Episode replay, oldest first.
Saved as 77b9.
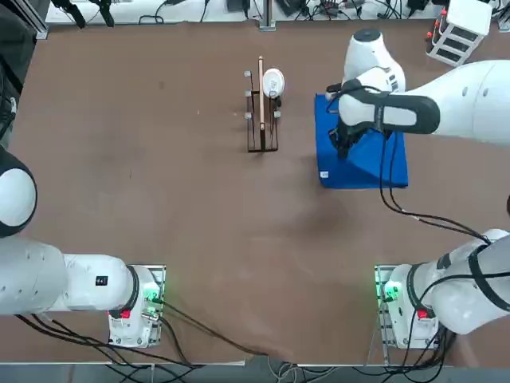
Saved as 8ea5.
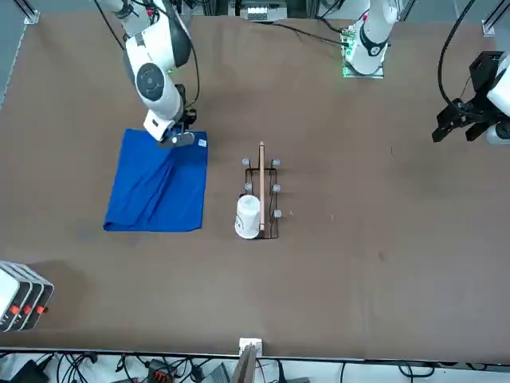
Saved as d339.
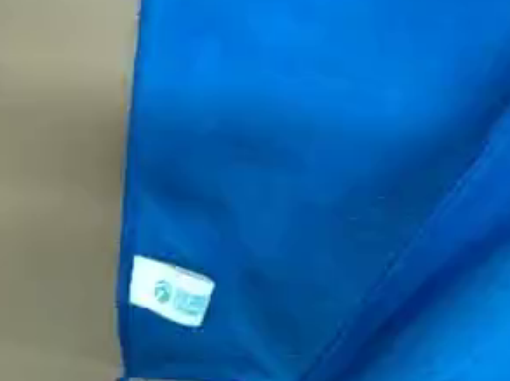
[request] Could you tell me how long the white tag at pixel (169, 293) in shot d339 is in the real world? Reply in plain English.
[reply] Roughly 1.3 inches.
